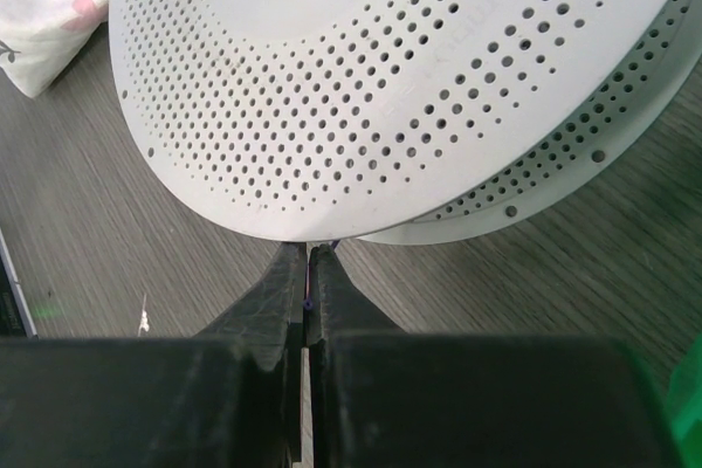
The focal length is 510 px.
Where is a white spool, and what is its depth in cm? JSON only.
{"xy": [337, 96], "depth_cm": 12.9}
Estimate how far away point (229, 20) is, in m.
0.155
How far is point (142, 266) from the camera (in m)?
0.279
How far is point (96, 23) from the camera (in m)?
0.296
